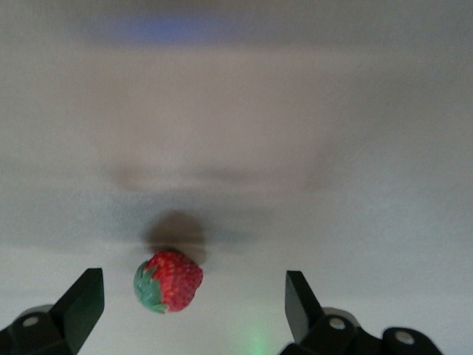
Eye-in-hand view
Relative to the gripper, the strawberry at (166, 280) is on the left.
